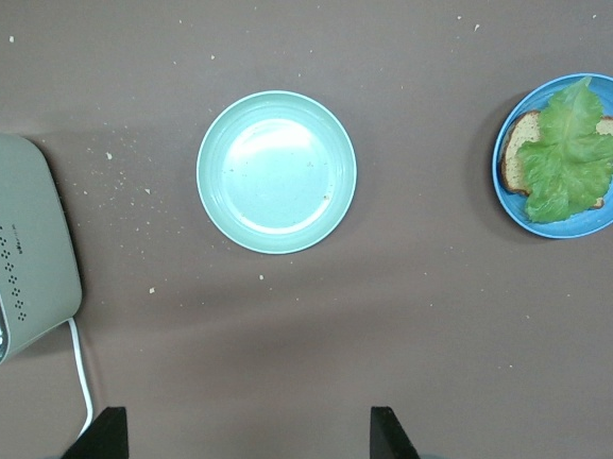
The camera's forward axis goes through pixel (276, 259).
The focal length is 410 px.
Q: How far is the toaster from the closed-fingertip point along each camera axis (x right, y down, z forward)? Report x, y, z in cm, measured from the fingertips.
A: (-25.5, -3.6, 23.9)
